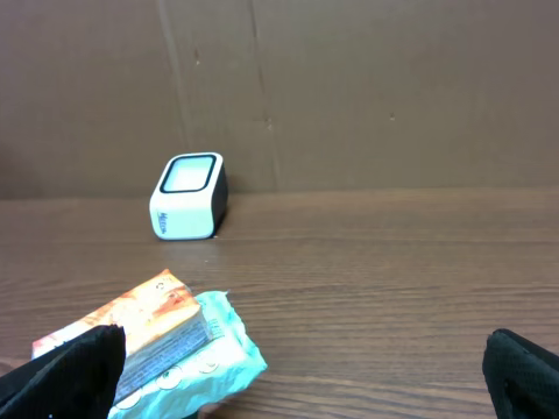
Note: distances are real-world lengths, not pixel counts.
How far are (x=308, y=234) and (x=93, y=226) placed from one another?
14.00 inches

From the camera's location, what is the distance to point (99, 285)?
0.47 meters

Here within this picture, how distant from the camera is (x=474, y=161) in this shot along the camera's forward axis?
555 millimetres

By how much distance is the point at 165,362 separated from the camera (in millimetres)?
195

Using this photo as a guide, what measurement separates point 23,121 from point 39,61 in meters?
0.13

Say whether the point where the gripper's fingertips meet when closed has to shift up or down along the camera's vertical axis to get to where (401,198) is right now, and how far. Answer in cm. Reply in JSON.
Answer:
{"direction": "up", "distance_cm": 5.2}

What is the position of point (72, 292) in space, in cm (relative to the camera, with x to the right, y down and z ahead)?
(-24.3, 9.8, 46.1)

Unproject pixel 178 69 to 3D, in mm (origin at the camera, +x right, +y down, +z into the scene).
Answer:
(-156, -220, 600)

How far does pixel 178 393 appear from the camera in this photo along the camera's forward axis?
19.4cm

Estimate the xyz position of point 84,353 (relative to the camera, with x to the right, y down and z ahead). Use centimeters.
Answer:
(-4.2, 3.1, 8.4)

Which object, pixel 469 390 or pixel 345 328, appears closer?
pixel 469 390

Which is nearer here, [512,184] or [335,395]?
[335,395]

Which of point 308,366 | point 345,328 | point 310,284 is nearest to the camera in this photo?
point 308,366

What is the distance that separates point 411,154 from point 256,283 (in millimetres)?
320

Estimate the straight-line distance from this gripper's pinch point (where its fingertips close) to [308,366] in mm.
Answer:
241

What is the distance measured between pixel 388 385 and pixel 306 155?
39.9 centimetres

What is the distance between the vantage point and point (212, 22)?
1.827ft

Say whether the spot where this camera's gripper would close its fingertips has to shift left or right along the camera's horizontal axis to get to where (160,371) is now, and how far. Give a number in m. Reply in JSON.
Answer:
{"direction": "left", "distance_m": 0.066}

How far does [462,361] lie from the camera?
294 millimetres

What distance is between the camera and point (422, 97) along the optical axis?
533 millimetres

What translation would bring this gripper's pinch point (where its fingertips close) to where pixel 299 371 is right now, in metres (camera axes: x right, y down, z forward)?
(0.011, 0.100, 0.216)

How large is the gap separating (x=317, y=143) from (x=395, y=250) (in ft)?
0.76

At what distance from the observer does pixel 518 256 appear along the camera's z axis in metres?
0.40

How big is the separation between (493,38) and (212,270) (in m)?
0.47

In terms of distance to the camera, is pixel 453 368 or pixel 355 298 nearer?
pixel 453 368

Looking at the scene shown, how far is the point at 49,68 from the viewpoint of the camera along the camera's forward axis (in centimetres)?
65.7

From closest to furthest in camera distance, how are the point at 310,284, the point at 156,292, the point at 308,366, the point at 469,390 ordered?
the point at 156,292 → the point at 469,390 → the point at 308,366 → the point at 310,284
